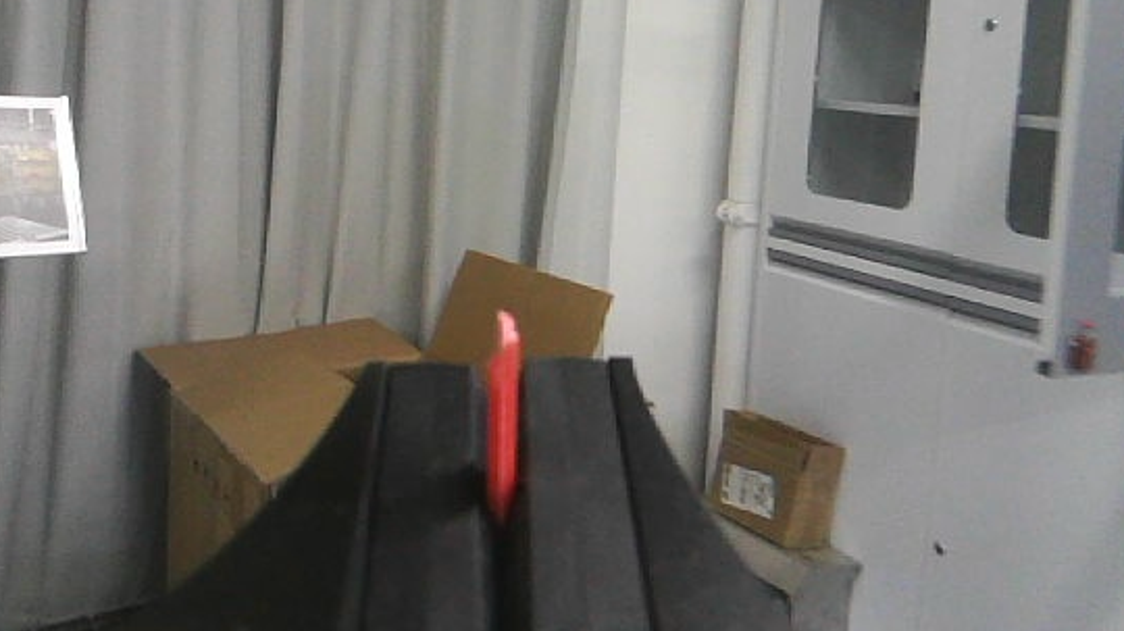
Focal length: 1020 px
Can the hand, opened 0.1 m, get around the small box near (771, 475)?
No.
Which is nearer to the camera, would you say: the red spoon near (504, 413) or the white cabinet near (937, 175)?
The red spoon.
